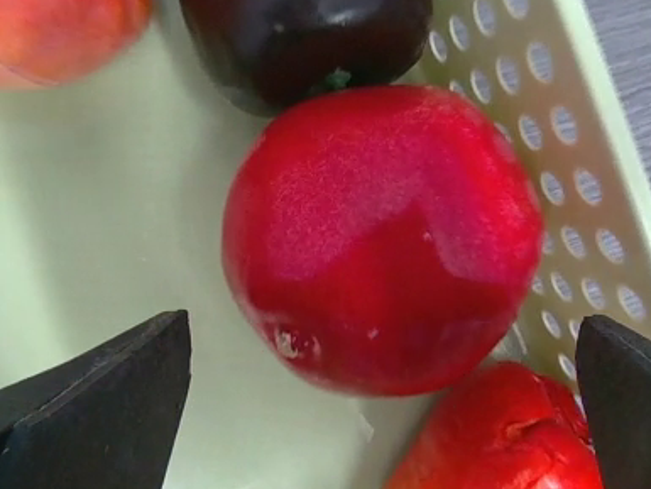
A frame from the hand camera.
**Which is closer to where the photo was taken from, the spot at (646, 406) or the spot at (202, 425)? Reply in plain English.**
Pretty sure it's the spot at (646, 406).

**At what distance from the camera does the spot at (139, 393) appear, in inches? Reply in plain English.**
5 inches.

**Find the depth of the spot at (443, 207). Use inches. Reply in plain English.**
About 6 inches from the camera.

